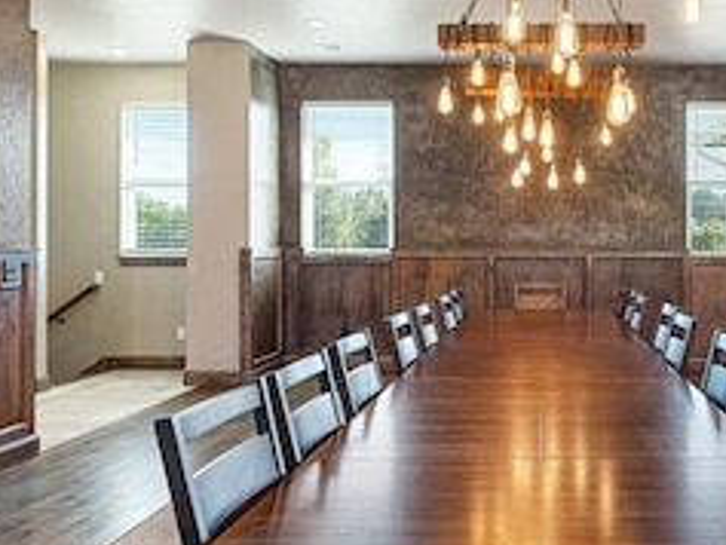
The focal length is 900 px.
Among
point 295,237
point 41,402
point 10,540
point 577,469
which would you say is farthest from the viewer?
point 295,237

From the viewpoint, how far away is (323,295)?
28.6ft

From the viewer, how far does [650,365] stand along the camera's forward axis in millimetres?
2974

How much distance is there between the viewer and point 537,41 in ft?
15.3

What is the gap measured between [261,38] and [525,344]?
479cm

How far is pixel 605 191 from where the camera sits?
27.1 ft

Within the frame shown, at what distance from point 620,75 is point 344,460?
2.97 m

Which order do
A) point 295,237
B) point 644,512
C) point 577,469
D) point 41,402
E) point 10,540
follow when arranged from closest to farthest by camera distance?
point 644,512 → point 577,469 → point 10,540 → point 41,402 → point 295,237

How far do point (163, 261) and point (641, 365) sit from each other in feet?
22.0

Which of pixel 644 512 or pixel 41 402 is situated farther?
pixel 41 402

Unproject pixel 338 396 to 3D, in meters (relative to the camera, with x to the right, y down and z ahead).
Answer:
(-0.05, 0.34, 2.53)

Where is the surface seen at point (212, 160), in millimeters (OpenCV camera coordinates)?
(-1170, -935, 7890)

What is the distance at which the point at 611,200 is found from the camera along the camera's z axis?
325 inches

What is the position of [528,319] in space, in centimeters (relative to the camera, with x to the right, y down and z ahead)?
(92, 26, 482)

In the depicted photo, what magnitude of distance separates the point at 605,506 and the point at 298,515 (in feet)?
1.58

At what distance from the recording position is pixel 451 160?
8.47 meters

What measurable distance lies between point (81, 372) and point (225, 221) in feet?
7.86

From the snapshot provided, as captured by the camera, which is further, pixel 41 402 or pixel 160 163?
pixel 160 163

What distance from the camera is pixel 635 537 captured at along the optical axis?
1.26 meters

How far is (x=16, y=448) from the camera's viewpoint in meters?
5.31

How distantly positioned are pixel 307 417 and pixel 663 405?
2.95 feet

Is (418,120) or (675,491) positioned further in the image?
(418,120)

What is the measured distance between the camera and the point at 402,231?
8.56 m
